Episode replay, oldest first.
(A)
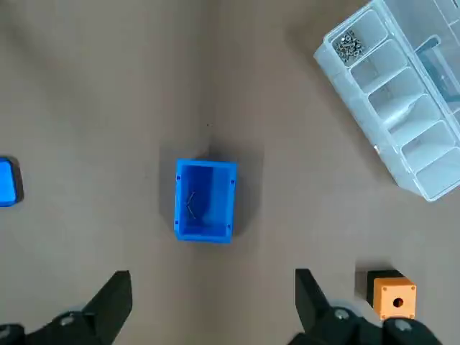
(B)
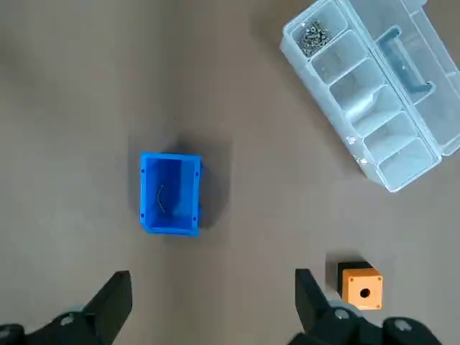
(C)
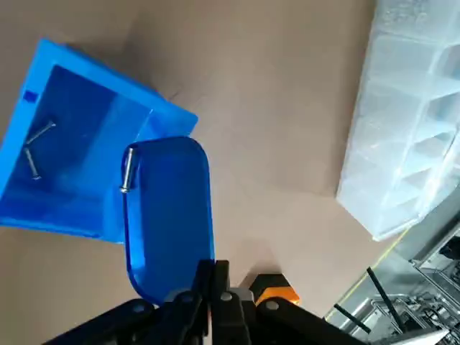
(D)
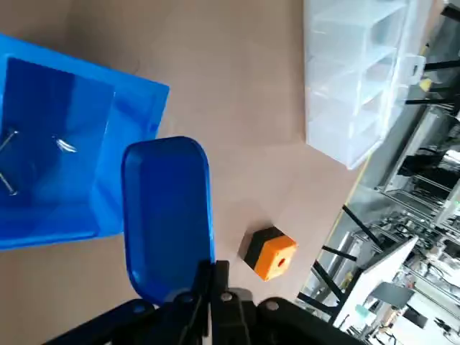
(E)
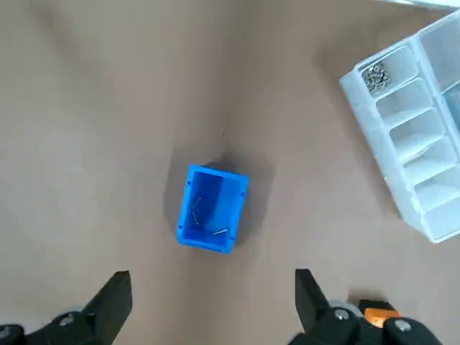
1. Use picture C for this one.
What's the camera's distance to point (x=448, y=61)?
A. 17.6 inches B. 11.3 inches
B
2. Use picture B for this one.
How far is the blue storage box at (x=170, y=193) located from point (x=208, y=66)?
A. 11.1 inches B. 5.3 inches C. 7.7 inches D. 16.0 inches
A
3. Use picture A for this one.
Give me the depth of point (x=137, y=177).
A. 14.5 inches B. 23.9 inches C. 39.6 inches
B
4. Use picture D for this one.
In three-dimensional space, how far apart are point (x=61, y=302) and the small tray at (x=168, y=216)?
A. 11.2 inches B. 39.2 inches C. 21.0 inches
A
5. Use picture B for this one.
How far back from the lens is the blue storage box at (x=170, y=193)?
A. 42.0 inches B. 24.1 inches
B
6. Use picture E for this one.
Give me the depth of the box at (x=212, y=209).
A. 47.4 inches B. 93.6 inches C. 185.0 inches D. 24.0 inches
D
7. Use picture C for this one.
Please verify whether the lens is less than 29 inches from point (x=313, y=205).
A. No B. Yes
B
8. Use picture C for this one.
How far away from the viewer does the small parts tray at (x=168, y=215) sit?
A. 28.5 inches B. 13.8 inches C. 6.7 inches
C
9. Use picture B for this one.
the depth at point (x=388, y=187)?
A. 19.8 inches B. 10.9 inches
A
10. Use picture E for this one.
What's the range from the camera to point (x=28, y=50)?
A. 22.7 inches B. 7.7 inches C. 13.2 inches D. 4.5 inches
A
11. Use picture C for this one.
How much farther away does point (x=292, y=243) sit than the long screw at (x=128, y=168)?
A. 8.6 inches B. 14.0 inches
B
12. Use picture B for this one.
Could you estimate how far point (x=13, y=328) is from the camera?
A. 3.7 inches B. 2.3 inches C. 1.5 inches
A
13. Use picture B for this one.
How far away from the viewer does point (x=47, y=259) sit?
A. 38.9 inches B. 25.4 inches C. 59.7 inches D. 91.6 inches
B
